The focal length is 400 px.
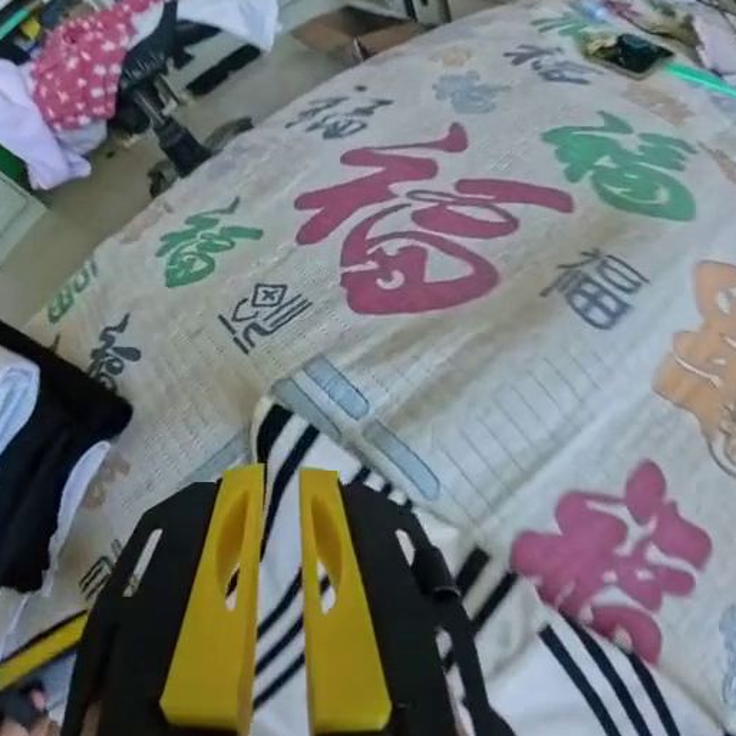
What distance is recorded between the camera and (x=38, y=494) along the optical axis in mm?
218

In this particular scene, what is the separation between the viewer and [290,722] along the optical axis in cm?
15.1

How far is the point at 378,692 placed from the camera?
52mm

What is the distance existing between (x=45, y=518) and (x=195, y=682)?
11.24 inches

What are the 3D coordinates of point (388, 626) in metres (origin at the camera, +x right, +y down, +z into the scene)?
(0.005, 0.047, 0.065)

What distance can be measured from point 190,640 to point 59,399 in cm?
29.0

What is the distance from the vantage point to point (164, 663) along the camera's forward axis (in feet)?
0.16

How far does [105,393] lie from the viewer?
0.891ft

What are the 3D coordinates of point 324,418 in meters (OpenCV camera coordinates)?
(-0.025, 0.029, 0.235)

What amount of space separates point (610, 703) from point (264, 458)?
0.758 ft

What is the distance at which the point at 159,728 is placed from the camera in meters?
0.04

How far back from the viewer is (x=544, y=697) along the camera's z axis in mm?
141

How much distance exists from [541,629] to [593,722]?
0.192ft

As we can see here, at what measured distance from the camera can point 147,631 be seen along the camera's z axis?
54mm

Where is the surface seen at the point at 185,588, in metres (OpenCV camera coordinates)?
(-0.035, 0.042, 0.065)

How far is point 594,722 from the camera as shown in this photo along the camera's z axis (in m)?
0.13
